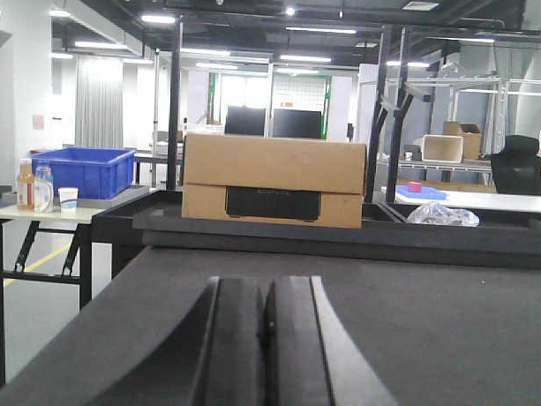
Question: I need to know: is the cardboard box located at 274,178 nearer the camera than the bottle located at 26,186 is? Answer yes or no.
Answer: Yes.

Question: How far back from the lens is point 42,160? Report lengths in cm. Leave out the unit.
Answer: 168.0

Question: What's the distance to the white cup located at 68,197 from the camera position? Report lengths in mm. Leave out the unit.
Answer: 1622

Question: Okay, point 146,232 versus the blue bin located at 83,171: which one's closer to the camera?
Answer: point 146,232

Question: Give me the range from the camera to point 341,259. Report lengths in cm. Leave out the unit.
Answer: 112.5

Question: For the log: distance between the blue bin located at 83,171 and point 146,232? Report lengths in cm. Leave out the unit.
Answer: 71.7

